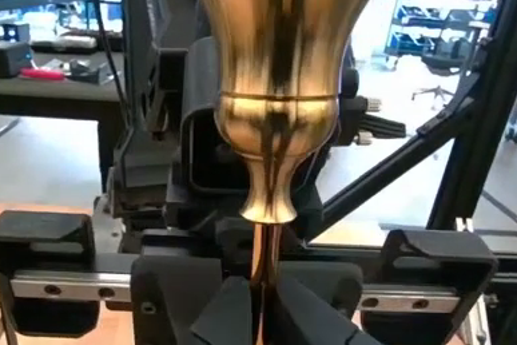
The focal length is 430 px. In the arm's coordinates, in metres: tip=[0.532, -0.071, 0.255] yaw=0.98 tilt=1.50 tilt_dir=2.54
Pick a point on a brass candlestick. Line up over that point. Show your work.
Brass candlestick: pixel (282, 12)
Spot straight below the gripper: below the image
Gap right in the image ≈ -0.003 m
Gap up in the image ≈ -0.012 m, after correcting for the viewing angle (in raw pixels, the point is above the landing spot)
Image right, in the arm's axes = (cos(yaw), sin(yaw)) = (cos(0.98), sin(0.98)) = (0.557, 0.830)
Image up, in the arm's axes = (-sin(yaw), cos(yaw)) = (-0.830, 0.557)
Move = gap right × image right + gap up × image up = -0.003 × (0.557, 0.830) + (-0.012) × (-0.830, 0.557) = (0.008, -0.009) m
Target = tip + move = (0.532, -0.071) + (0.008, -0.009) = (0.540, -0.080) m
Distance to move = √(0.008² + (-0.009)²) = 0.012 m
Already lined up (within 0.02 m)? 0.012 < 0.02, so yes
